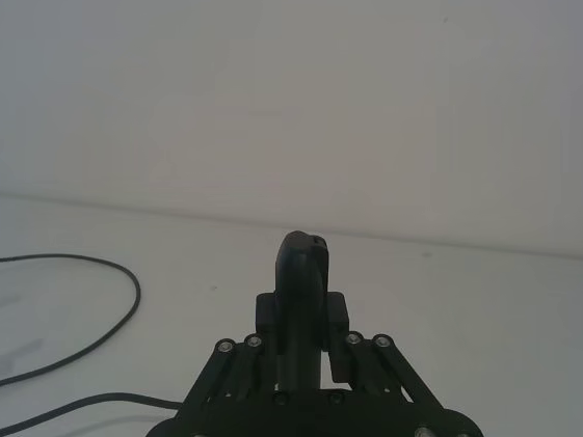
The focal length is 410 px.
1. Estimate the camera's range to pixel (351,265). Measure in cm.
48.7 cm
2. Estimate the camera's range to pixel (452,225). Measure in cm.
55.4 cm
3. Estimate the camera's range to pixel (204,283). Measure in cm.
42.8 cm
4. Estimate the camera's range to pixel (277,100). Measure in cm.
52.0 cm
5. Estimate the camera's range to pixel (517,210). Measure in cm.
53.2 cm
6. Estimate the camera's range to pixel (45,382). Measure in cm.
31.4 cm
